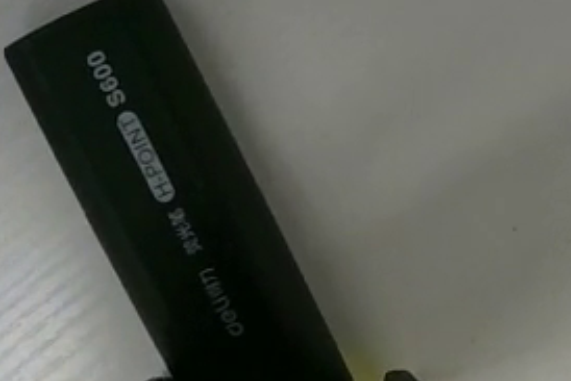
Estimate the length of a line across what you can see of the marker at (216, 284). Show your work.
Actual size ≈ 2.5 cm
Edges: (144, 322), (287, 249)
Apparent size = sqrt((287 - 144)^2 + (322 - 249)^2) = 161 px
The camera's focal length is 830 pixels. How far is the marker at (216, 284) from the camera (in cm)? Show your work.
Distance = focal length * actual size / apparent size = 830 * 2.5 / 161 = 12.9 cm
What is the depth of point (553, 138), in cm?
13.5
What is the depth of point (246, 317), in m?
0.129
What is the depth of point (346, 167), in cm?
13.5
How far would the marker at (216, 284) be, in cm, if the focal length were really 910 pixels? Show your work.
Distance = focal length * actual size / apparent size = 910 * 2.5 / 161 = 14.1 cm
